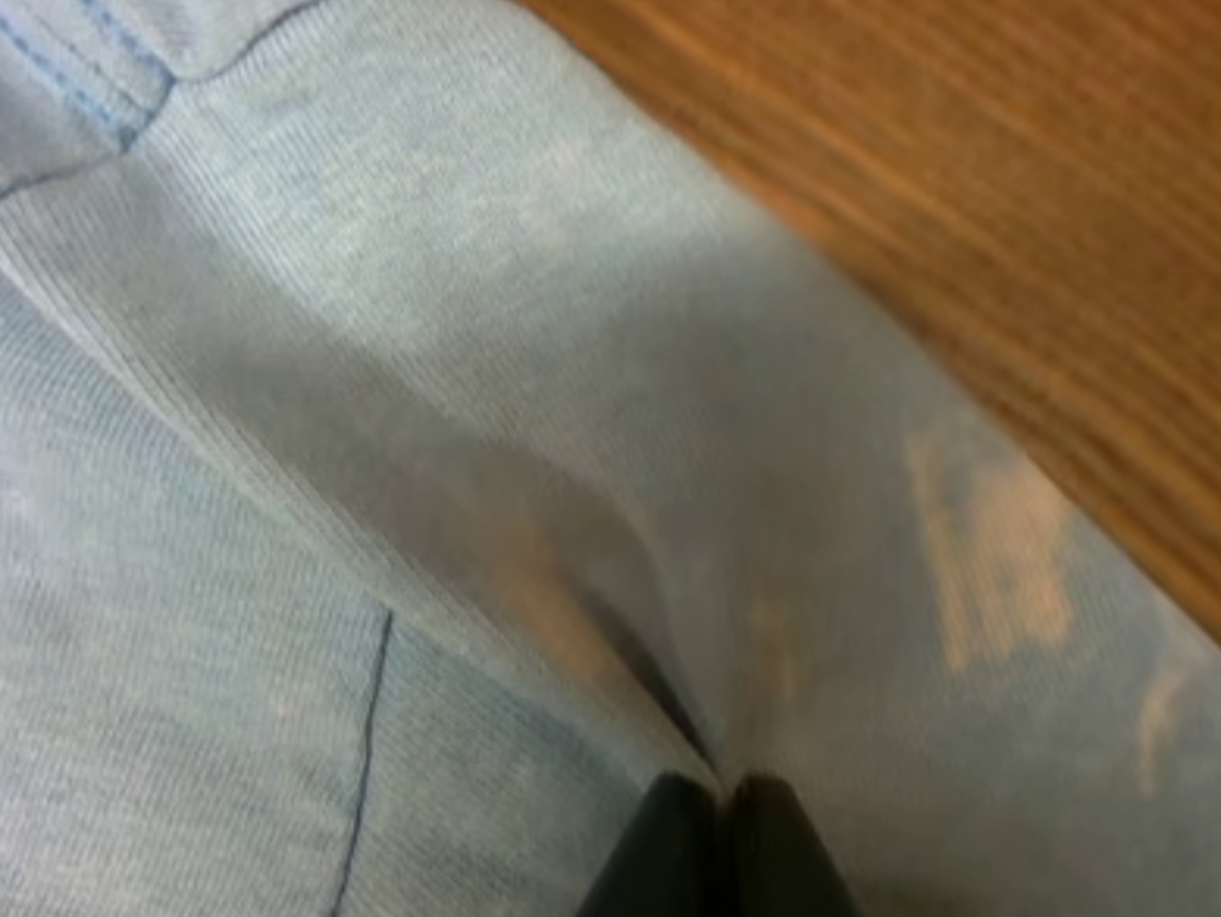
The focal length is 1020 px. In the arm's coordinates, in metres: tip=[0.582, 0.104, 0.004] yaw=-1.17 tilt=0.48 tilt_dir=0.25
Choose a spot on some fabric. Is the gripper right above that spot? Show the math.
Fabric: at (355, 483)
Spot straight below the gripper: (710, 811)
Gap right in the image ≈ -0.035 m
Gap up in the image ≈ 0.032 m
Image right, in the arm's axes = (cos(yaw), sin(yaw)) = (cos(-1.17), sin(-1.17)) = (0.390, -0.921)
Image up, in the arm's axes = (-sin(yaw), cos(yaw)) = (0.921, 0.390)
Move = gap right × image right + gap up × image up = -0.035 × (0.390, -0.921) + 0.032 × (0.921, 0.390) = (0.016, 0.045) m
Target = tip + move = (0.582, 0.104) + (0.016, 0.045) = (0.598, 0.149) m
Length of the move = √(0.016² + 0.045²) = 0.048 m
Lined up (within 0.02 m)? 0.048 ≥ 0.02, so no
